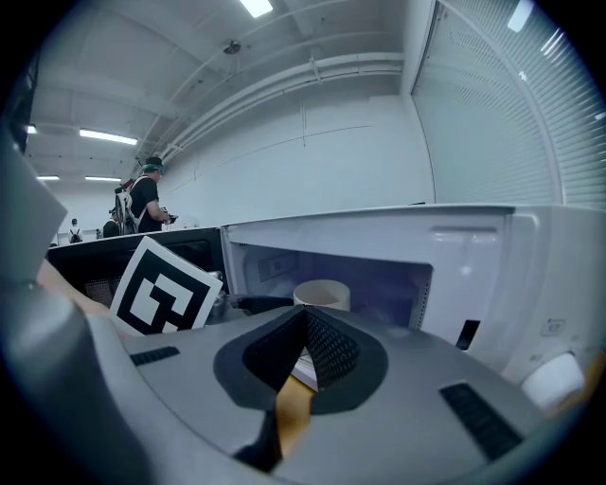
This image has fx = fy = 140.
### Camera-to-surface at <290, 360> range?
0.08m.

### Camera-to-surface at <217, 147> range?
2.23m.

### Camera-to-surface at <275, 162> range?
1.90m.

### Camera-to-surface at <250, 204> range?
2.10m.

